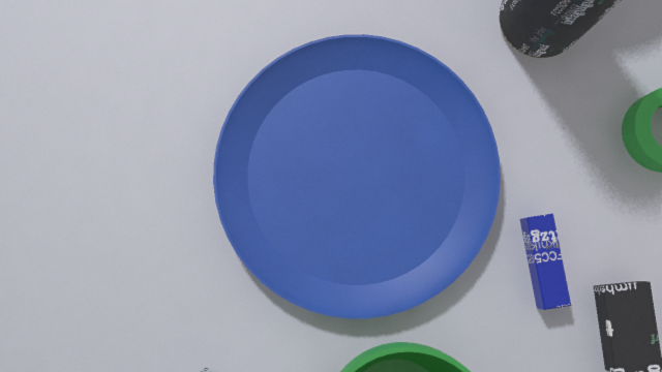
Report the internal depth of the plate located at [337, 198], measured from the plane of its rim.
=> 1.2 cm
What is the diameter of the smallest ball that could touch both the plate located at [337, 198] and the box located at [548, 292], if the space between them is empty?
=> 1.8 cm
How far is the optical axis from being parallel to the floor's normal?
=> 7°
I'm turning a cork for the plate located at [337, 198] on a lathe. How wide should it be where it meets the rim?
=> 17.0 cm
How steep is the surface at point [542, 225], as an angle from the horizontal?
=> 0°
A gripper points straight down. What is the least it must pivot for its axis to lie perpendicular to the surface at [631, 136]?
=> 89°
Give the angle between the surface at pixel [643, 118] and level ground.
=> 0°
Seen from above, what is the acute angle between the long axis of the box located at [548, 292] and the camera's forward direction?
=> 6°
